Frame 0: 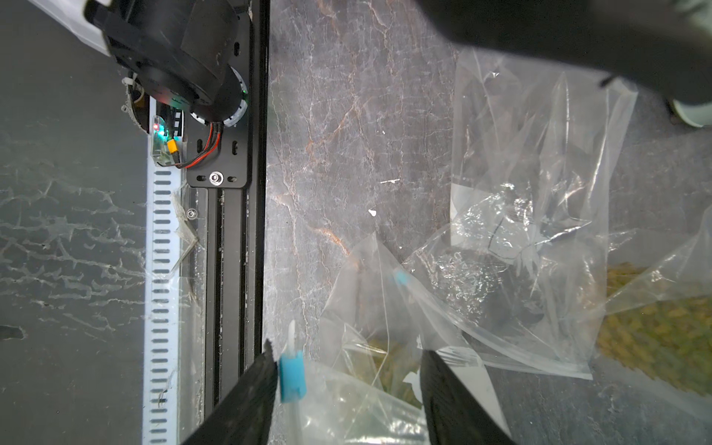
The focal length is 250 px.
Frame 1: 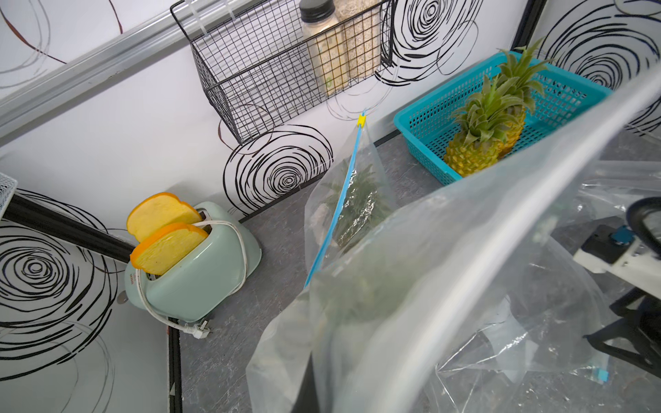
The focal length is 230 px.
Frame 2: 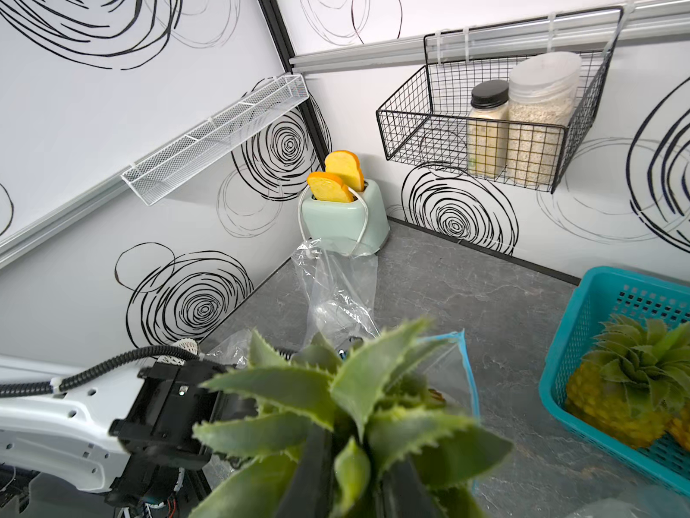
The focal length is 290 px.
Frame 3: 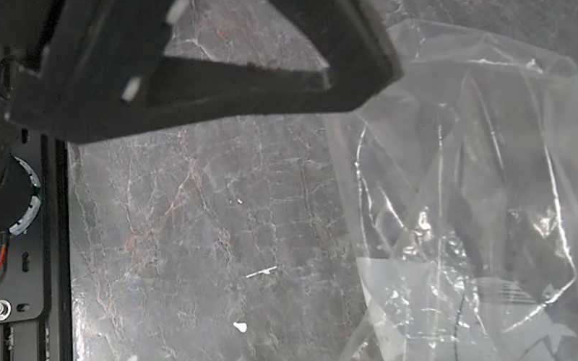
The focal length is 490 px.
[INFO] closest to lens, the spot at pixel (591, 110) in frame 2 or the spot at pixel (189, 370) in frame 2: The spot at pixel (189, 370) in frame 2
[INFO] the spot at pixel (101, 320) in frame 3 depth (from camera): 35.9 cm
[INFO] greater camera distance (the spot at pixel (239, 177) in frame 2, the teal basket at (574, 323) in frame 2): The spot at pixel (239, 177) in frame 2
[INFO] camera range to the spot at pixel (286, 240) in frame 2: 95.1 cm
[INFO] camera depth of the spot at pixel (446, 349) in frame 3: 38.0 cm
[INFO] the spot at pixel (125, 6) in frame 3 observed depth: 8.1 cm
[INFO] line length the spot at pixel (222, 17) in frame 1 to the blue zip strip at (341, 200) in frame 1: 31.8 cm
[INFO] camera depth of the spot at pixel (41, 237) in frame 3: 36.5 cm
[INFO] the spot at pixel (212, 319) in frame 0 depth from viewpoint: 30.1 cm
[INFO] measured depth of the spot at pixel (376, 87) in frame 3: 12.9 cm
